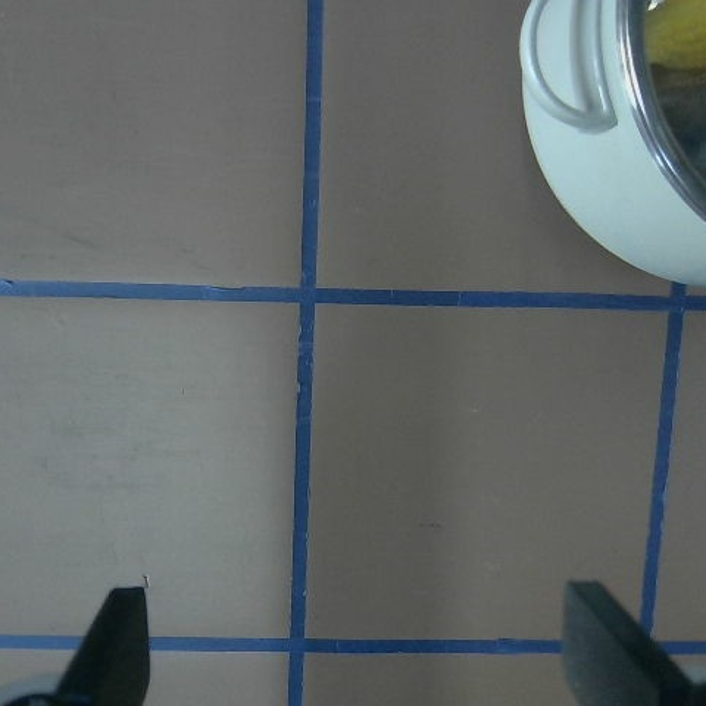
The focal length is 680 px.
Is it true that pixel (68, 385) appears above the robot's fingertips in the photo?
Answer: yes
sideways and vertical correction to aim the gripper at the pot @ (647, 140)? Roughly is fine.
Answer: right: 143 mm, up: 137 mm
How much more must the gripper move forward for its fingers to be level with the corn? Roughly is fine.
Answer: 207 mm
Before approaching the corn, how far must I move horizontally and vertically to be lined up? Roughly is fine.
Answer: right: 189 mm, up: 202 mm
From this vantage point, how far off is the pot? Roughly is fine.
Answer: 301 mm
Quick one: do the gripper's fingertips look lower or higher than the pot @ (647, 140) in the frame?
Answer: lower
